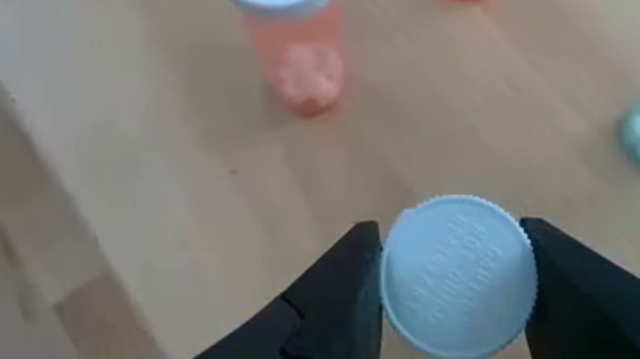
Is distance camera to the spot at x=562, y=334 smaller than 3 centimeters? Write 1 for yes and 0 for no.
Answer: 0
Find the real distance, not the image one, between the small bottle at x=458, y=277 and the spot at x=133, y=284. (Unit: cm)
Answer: Approximately 10.9 centimeters.
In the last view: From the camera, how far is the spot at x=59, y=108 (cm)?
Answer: Approximately 18.8 centimeters.
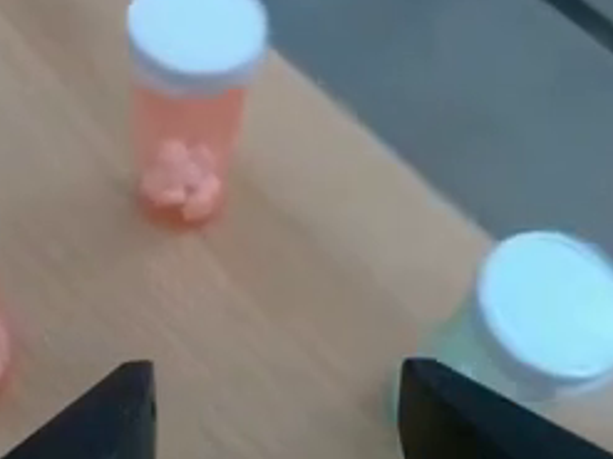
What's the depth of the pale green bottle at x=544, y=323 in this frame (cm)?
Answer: Approximately 13.3 centimeters.
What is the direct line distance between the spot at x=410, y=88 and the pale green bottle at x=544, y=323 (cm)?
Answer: Approximately 144.4 centimeters.
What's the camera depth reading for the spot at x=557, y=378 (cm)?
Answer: Approximately 13.0 centimeters.
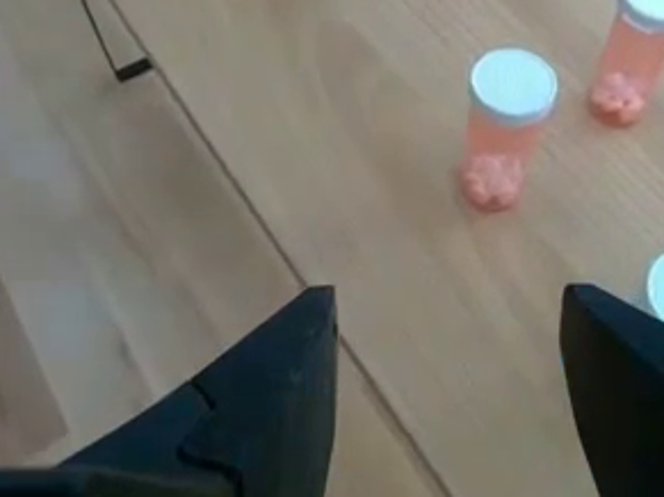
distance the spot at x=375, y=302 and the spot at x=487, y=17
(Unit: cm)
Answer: Approximately 14.4 centimeters.
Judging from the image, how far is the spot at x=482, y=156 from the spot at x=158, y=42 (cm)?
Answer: Approximately 15.5 centimeters.
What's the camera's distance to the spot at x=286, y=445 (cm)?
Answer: Approximately 7.6 centimeters.
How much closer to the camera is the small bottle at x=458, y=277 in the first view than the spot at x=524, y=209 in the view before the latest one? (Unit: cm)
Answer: 136.6 centimeters.
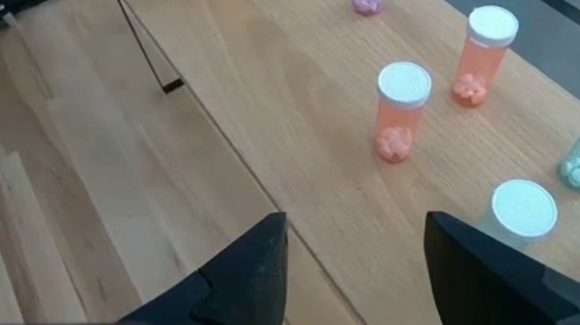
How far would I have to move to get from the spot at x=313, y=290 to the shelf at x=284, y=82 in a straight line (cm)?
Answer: Approximately 18.2 centimeters.
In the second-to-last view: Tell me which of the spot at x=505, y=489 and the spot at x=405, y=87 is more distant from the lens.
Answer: The spot at x=405, y=87.
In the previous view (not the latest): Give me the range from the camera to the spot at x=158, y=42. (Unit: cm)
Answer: Approximately 31.9 centimeters.
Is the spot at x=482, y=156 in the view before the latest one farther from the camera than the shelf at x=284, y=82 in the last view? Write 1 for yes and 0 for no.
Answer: 0
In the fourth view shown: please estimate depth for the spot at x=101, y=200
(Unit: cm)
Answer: Approximately 44.8 centimeters.
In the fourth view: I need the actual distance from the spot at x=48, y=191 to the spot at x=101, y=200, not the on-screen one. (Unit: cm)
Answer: Approximately 5.7 centimeters.
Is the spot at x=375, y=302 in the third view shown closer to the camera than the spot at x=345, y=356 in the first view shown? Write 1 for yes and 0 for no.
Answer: 0
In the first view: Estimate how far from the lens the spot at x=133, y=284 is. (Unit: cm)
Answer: Approximately 17.0 centimeters.
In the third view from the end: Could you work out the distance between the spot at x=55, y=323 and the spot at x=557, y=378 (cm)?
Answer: Approximately 10.9 centimeters.
